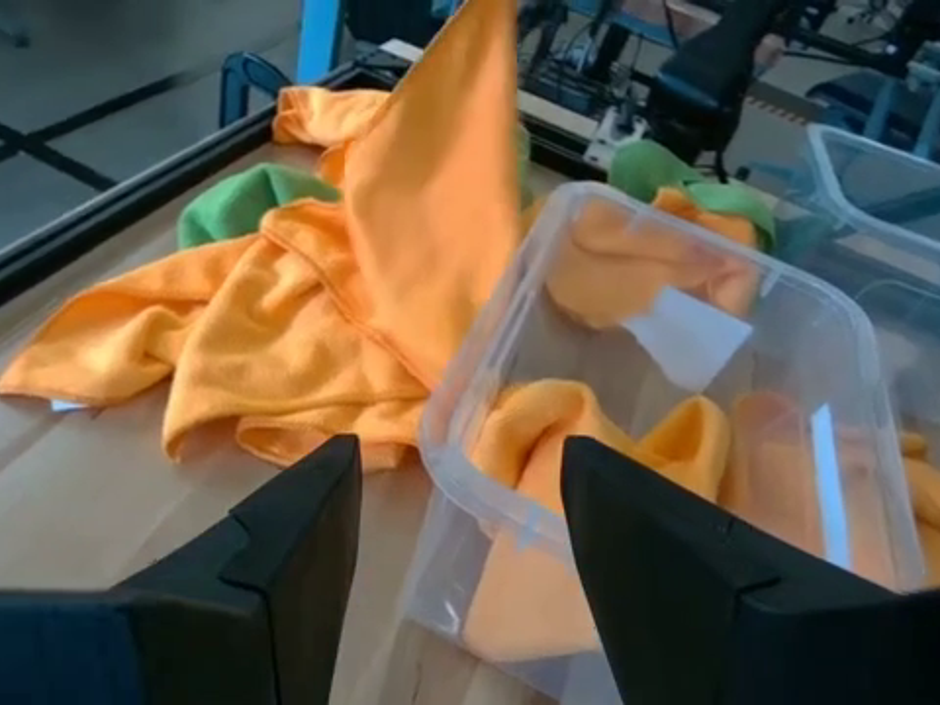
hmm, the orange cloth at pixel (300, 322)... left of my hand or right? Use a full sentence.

With the gripper as reference, the orange cloth at pixel (300, 322) sits to the left.

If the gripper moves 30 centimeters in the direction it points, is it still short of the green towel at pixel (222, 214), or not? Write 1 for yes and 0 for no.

1

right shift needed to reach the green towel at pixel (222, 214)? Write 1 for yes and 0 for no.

0

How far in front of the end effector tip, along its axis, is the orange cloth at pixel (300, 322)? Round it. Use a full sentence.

Depth-wise, along the approach, the orange cloth at pixel (300, 322) lies in front of the fingers by 30 centimeters.

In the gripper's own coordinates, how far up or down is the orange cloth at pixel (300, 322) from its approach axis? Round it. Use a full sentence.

For the arm to point straight at the orange cloth at pixel (300, 322), its up/down shift in gripper coordinates is 6 centimeters down.

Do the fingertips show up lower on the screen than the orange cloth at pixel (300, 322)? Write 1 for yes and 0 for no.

1.

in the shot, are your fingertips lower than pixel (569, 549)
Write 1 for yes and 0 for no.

0.

